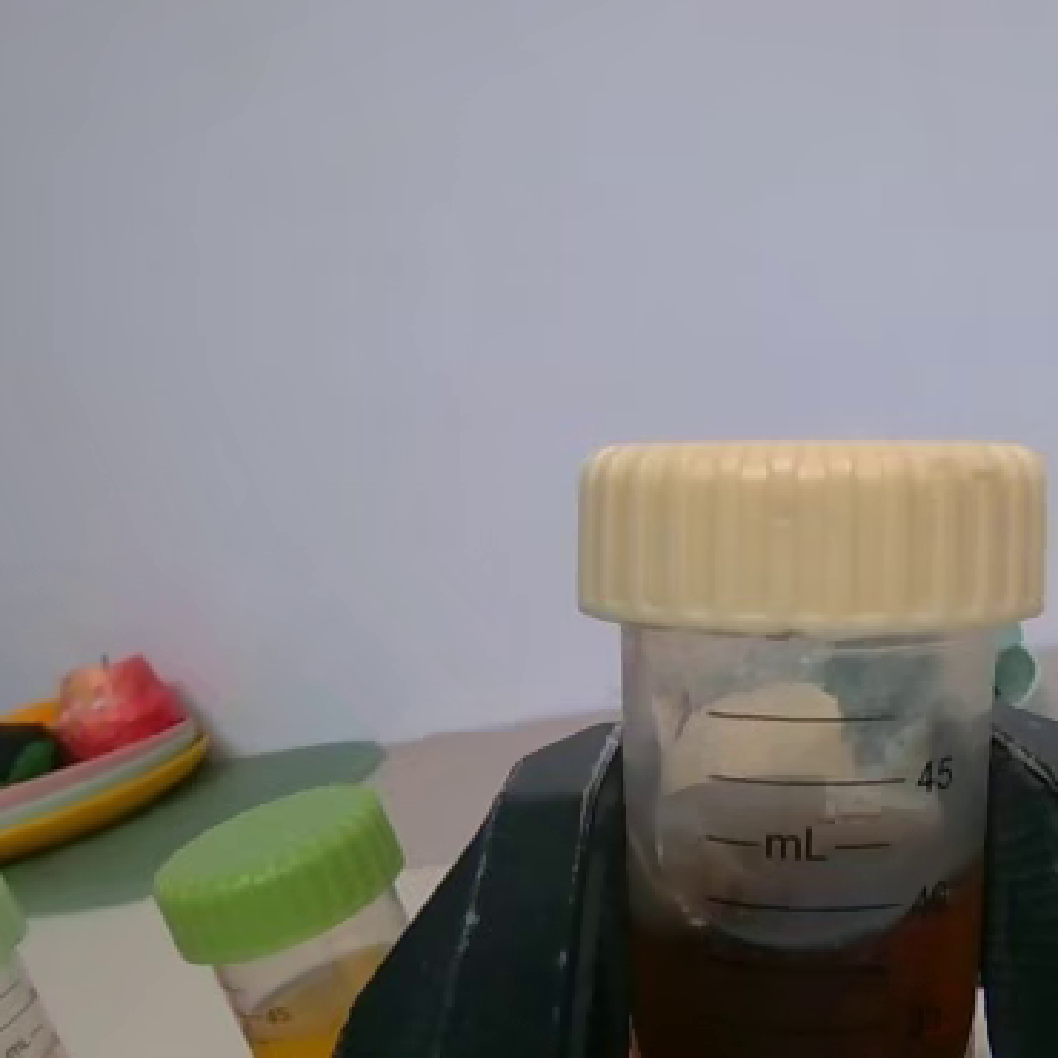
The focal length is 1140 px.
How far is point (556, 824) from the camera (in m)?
0.078
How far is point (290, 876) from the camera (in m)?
0.156
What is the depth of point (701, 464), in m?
0.072
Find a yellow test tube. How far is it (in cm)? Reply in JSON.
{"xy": [281, 899], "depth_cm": 15.6}
